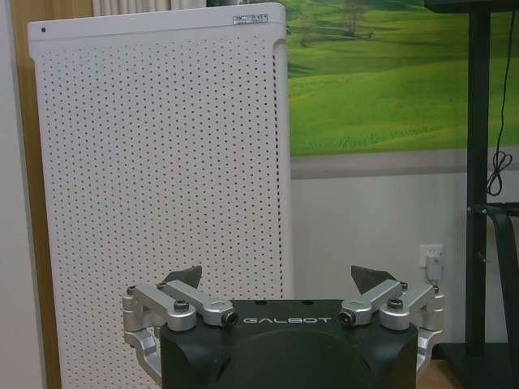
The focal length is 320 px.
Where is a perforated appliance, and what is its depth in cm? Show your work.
Position in the image: (163, 162)
Opposite edges: (47, 209), (290, 188)
Span in the image = sqrt((290 - 47)^2 + (209 - 188)^2) = 244 px
Physical span ≈ 55.3 cm
Distance from the camera = focal length * physical span / span in the image = 320 * 55.3 / 244 = 72.5 cm
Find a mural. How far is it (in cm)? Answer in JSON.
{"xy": [373, 73], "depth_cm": 113.7}
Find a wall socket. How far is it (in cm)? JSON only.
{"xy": [431, 261], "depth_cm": 114.7}
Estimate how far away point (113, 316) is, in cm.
72.7
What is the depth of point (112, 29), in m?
0.670
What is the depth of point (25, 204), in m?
0.763
